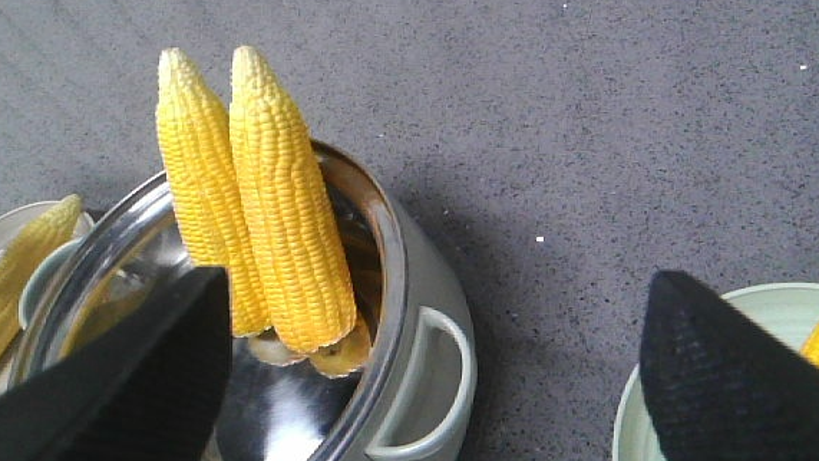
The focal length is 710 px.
gripper-frame up/down to the pot near (367, 438) (millimetres):
down: 164
lateral correction for the pot near (367, 438) (millimetres):
left: 32
fingers to the pot near (367, 438) forward along the approach axis (millimetres):
149
